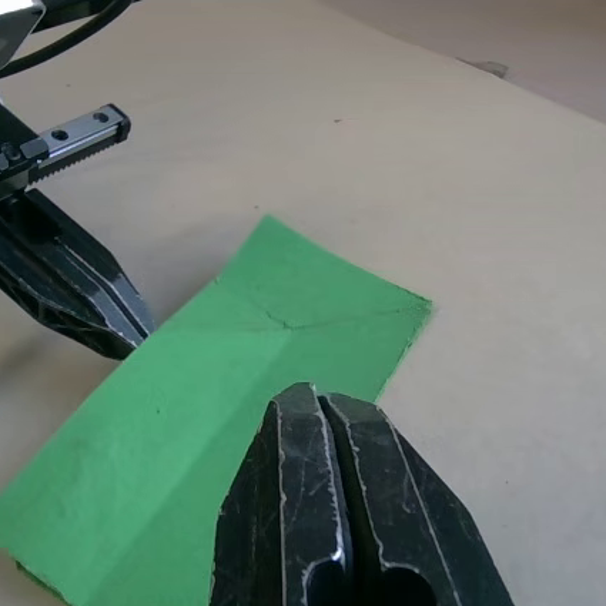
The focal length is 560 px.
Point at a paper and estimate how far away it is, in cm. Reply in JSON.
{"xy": [109, 516], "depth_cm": 14.8}
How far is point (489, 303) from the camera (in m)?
0.19
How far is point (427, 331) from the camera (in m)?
0.18
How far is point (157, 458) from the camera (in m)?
0.16
